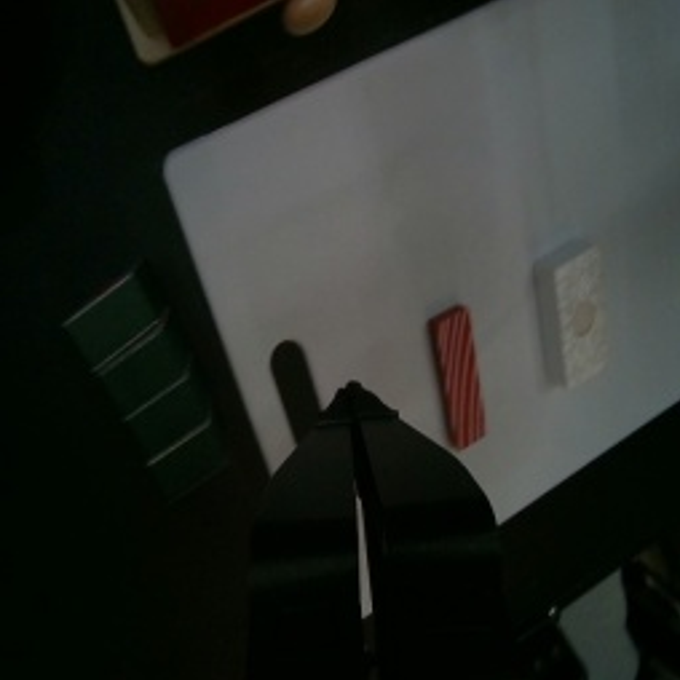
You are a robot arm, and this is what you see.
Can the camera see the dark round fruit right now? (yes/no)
no
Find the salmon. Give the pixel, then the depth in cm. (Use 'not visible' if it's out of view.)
(461, 376), 28 centimeters
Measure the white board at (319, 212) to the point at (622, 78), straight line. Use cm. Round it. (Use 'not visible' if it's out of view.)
~20 centimeters
